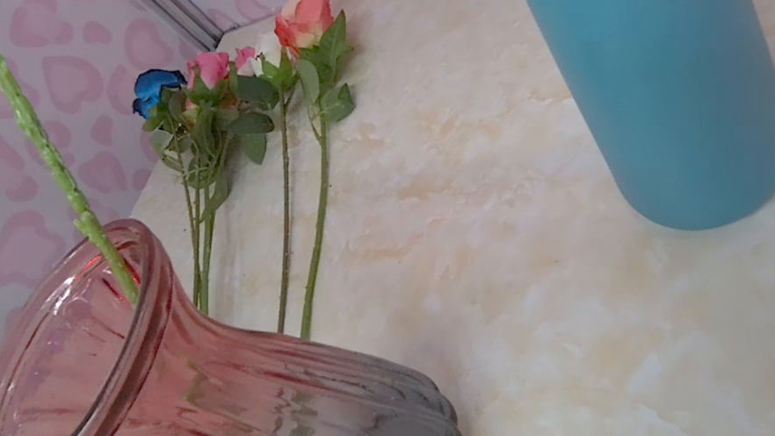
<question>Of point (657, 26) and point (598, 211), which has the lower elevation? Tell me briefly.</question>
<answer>Point (598, 211) is lower.</answer>
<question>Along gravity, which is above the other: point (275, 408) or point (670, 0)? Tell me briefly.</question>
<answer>It's point (670, 0).</answer>
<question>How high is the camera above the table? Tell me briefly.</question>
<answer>The camera is at 314 millimetres.</answer>
